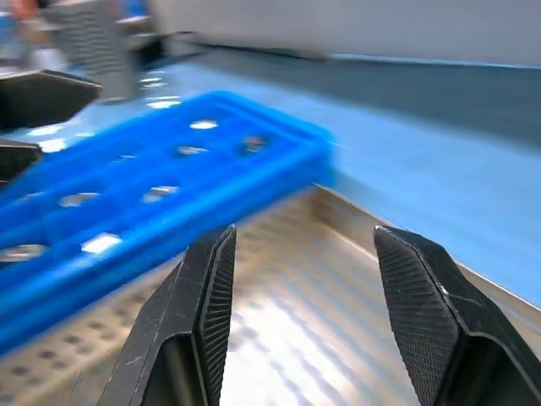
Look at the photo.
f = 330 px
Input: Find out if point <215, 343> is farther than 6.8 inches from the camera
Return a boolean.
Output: False
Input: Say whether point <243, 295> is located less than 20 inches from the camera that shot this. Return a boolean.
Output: True
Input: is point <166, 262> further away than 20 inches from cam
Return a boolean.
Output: False
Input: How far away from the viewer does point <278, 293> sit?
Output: 9.0 inches.
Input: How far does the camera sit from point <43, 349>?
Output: 7.6 inches.
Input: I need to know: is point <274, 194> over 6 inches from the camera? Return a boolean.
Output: True
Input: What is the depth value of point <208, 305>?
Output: 2.6 inches.
